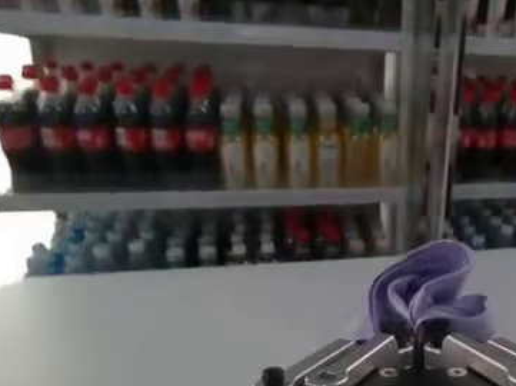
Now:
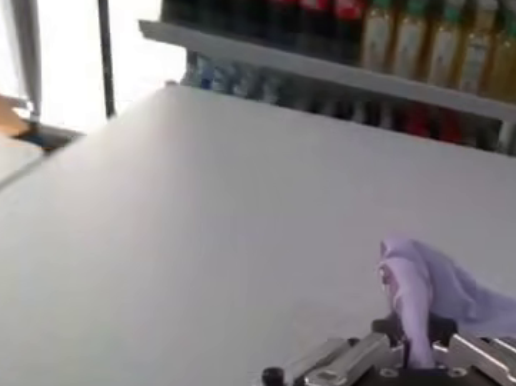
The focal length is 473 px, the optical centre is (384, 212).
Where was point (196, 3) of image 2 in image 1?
[48, 169]
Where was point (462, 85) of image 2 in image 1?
[323, 182]
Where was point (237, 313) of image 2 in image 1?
out of view
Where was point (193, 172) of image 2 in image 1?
[30, 378]
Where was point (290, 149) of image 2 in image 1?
[133, 320]
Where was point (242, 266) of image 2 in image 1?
out of view
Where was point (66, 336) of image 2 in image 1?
out of view
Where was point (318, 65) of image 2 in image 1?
[183, 197]
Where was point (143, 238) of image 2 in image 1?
out of view
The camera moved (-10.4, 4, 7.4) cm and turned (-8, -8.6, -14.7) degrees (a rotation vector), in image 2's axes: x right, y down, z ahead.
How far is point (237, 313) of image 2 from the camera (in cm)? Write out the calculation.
Same point in image 1: out of view, so can't triangulate
Depth ≈ 26.0 cm
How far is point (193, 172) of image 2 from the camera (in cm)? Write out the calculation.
Same point in image 1: (30, 378)
Lens distortion: too large to triangulate
Depth ≈ 37.3 cm
